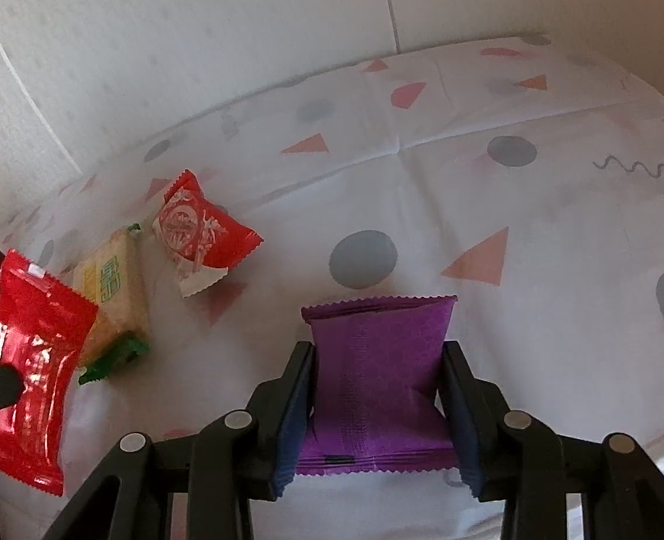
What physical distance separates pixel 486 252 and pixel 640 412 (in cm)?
9.4

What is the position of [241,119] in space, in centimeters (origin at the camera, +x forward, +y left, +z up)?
(27.3, 7.7, 12.1)

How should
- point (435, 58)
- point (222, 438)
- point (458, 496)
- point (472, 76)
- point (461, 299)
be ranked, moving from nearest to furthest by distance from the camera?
point (222, 438) → point (458, 496) → point (461, 299) → point (472, 76) → point (435, 58)

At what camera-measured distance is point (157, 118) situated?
1.052 feet

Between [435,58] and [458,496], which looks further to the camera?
[435,58]

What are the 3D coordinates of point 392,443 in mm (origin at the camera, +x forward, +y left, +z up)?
(95, -16, -50)

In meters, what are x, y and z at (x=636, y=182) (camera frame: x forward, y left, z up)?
(0.138, -0.160, 0.045)

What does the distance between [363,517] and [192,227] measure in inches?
6.14

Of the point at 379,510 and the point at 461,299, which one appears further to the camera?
the point at 461,299

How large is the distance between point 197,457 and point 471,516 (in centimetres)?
8.6

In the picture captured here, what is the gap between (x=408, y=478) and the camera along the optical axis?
0.343 feet

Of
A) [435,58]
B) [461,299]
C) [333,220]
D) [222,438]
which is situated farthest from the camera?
[435,58]

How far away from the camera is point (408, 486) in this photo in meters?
0.10

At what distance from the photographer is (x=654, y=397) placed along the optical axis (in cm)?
8.7

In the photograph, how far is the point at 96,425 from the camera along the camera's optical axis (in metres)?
0.15

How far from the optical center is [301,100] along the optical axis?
26.2 centimetres

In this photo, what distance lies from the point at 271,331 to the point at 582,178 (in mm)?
170

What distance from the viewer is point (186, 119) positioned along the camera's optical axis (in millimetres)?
326

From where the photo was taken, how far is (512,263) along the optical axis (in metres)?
0.14

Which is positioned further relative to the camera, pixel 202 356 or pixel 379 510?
pixel 202 356

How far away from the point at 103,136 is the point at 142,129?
0.175 feet

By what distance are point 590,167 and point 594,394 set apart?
0.402 ft

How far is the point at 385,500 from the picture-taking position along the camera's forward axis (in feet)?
0.34
